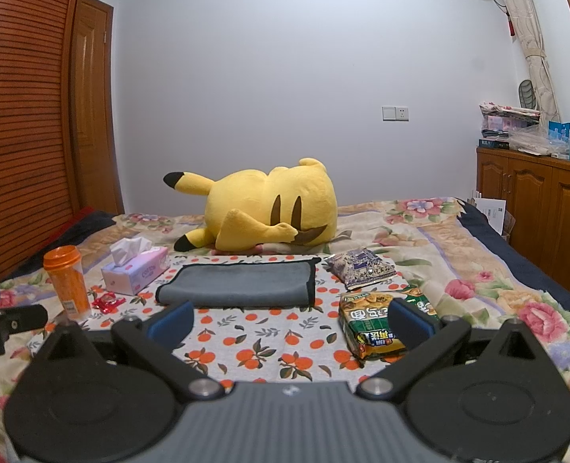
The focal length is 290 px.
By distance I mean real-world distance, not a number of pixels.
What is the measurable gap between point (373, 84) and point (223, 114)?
0.971 meters

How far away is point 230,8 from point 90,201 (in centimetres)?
158.7

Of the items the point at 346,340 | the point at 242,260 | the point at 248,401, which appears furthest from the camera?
the point at 242,260

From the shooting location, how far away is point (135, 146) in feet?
6.183

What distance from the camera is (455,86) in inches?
59.80

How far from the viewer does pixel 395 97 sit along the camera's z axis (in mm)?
1613

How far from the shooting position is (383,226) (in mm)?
926

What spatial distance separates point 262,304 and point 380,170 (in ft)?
4.950

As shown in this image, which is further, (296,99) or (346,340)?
(296,99)

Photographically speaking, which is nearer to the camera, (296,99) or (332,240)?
(332,240)

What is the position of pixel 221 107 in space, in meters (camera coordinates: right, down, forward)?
(-0.410, -0.800, 1.752)

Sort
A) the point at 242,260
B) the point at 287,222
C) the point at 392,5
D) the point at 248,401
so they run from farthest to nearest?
the point at 392,5 → the point at 287,222 → the point at 242,260 → the point at 248,401

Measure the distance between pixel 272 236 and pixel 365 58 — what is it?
1.462 metres

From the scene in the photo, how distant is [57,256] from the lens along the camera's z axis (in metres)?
0.406

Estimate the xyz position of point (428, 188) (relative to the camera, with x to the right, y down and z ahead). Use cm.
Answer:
(94.2, -28.1, 175.5)

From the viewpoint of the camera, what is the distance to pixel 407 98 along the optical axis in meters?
1.602

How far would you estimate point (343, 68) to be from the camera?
1599 millimetres

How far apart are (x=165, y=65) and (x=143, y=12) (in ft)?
1.858

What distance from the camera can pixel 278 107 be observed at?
5.643 ft

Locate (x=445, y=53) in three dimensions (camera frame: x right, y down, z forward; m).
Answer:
(1.051, -1.174, 1.460)

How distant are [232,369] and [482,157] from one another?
1.944m

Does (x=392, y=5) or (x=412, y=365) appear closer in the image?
(x=412, y=365)

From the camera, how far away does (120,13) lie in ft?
5.125
